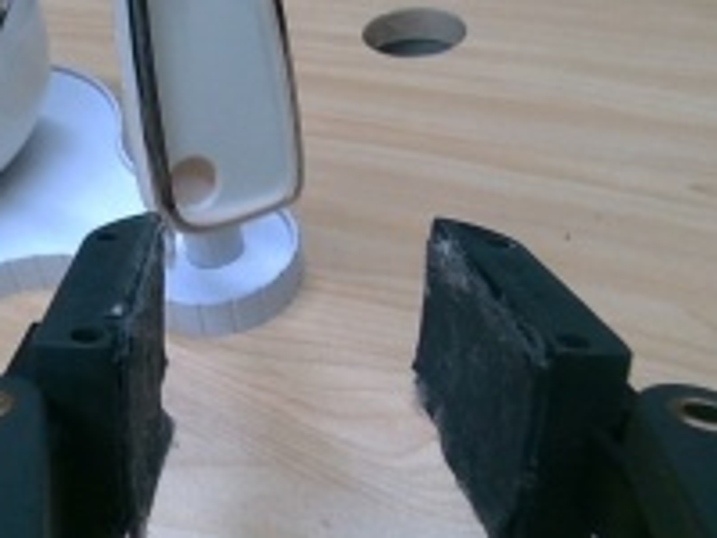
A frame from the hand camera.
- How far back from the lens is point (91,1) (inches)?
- About 17.5 inches.
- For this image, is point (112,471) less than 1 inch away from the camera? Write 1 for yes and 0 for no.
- 0
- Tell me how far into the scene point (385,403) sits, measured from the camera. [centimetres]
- About 23.3 centimetres.
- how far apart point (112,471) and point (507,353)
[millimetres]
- About 42 millimetres.
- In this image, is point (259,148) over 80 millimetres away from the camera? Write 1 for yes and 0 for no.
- 1
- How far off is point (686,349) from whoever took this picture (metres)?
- About 0.245 metres.
